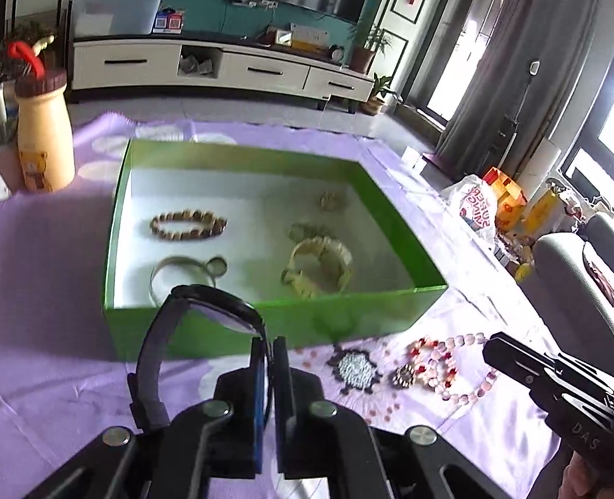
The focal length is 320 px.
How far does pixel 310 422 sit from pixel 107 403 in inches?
6.91

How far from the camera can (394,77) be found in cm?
255.4

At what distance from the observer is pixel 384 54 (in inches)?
90.61

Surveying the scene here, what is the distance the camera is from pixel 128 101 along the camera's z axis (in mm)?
1449

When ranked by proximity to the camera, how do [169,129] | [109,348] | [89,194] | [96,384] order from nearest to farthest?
[96,384], [109,348], [89,194], [169,129]

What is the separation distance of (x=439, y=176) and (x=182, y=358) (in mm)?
2243

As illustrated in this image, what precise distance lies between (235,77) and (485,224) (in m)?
1.56

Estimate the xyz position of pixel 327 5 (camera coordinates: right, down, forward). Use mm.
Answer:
(210, -1735, 1797)

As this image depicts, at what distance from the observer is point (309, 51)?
1940 mm

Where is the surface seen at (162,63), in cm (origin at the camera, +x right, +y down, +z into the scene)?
(-75.1, -103.6, 140.1)

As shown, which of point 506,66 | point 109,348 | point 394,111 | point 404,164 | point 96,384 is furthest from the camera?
point 394,111

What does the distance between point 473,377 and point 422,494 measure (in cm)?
31.3

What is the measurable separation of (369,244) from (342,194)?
0.277 feet

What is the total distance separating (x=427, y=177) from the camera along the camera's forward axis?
2000 millimetres

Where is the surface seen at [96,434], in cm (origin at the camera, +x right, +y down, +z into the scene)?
(-13.5, 12.2, 15.0)

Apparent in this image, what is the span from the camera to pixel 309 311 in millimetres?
215

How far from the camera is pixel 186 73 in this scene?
61.22 inches

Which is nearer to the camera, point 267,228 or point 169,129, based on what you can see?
point 267,228

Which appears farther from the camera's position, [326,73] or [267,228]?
[326,73]

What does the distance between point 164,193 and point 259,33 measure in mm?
2042

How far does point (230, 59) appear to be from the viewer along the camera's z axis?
1584 millimetres

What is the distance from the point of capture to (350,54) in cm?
217.8
